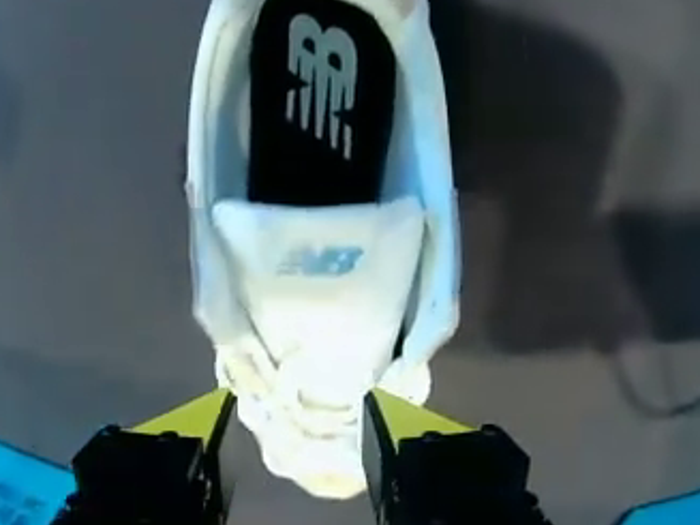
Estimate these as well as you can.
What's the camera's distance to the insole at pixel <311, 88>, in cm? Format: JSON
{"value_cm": 17.1}

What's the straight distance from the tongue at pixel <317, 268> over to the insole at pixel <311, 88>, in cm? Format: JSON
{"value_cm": 7.7}

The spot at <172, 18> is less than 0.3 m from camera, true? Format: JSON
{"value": true}

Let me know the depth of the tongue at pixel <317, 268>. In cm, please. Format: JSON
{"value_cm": 14.1}

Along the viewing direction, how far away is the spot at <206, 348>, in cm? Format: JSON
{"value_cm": 27.6}

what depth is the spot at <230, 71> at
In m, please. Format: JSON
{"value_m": 0.136}

